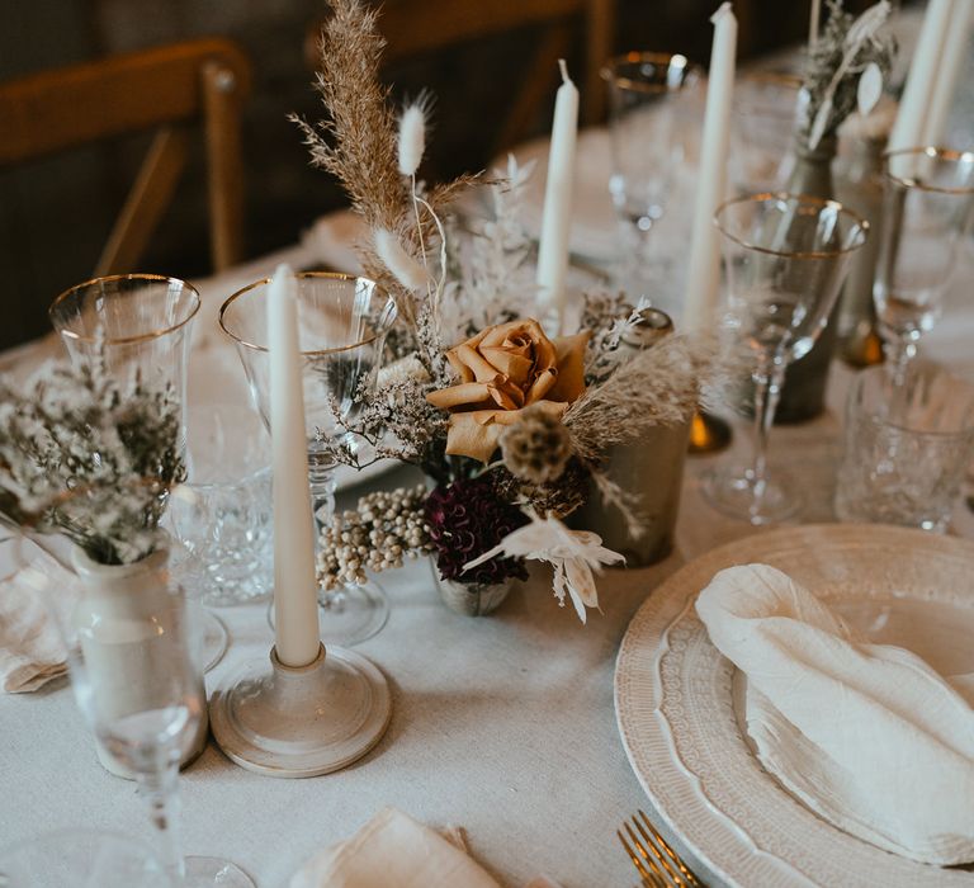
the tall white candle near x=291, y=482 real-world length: 20 cm.
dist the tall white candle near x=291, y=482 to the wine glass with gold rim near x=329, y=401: 8 cm.
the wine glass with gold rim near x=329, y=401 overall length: 21 cm.
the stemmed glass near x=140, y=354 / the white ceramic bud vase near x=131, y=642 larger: The stemmed glass.
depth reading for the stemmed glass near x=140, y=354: 82 cm.
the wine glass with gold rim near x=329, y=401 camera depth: 85 cm.
